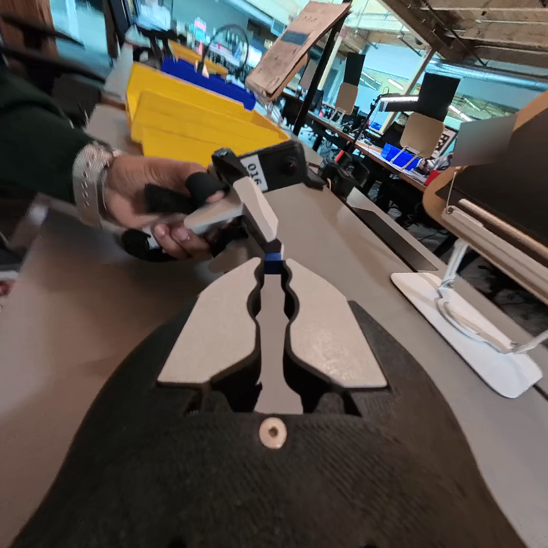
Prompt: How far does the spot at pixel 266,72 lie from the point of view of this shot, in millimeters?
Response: 1079 mm

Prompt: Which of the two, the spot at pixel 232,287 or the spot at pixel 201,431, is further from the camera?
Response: the spot at pixel 232,287

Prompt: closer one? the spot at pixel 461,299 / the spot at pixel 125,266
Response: the spot at pixel 125,266

